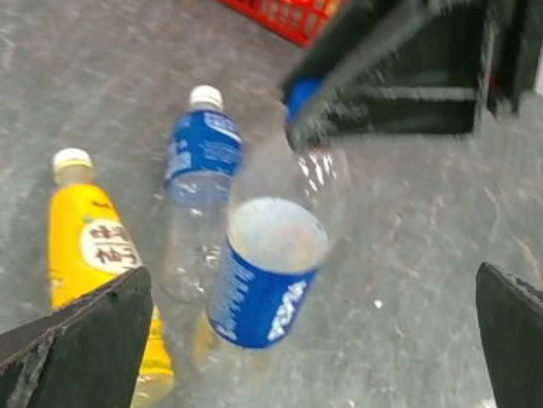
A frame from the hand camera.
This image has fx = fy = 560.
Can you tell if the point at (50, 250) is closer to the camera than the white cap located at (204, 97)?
yep

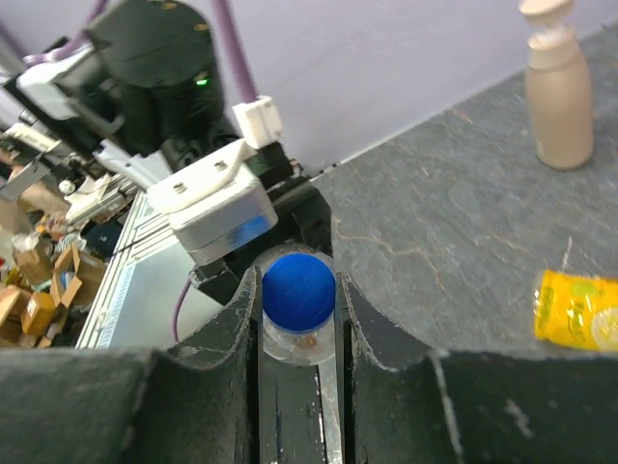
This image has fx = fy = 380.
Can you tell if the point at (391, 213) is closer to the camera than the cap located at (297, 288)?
nope

